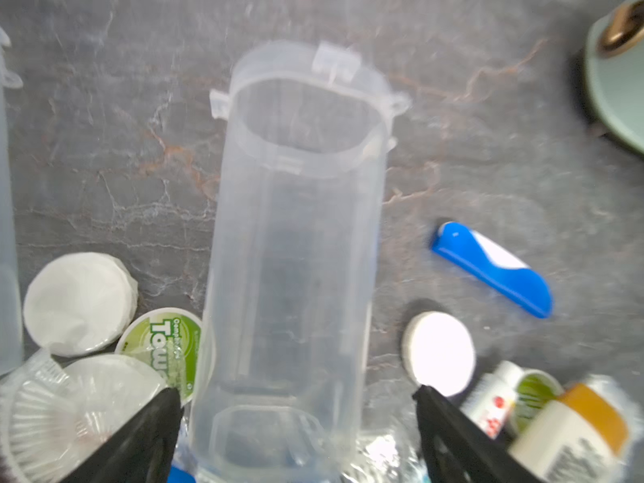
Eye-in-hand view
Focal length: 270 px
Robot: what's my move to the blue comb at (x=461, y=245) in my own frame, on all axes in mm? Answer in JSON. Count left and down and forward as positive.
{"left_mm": -114, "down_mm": -3, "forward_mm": 104}
